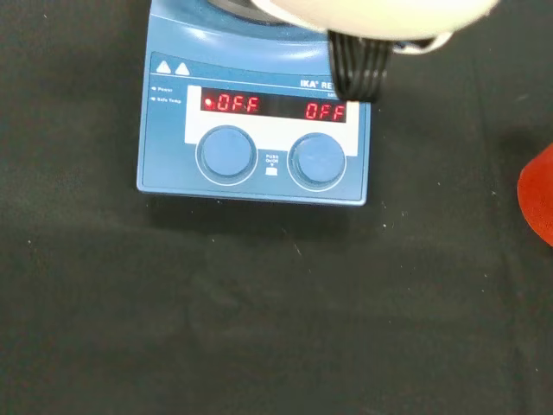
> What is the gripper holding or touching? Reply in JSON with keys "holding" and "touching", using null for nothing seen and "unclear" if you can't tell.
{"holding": null, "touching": "unclear"}
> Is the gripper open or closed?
I can't tell, because too little of the gripper is in view.
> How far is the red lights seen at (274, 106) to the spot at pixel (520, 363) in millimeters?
247 millimeters
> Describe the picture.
A blue lab device with two knobs and a red-lit display sits on a dark surface, with a pale rounded part and a black ribbed tip above it and a red-orange object at the right edge.
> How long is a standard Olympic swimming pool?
50 metres
